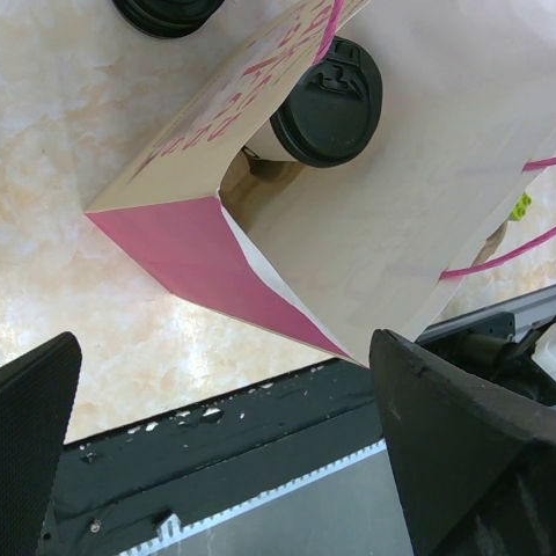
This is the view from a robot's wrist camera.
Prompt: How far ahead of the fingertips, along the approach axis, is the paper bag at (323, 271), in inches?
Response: 4.8in

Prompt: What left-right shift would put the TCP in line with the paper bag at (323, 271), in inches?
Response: Right by 2.4in

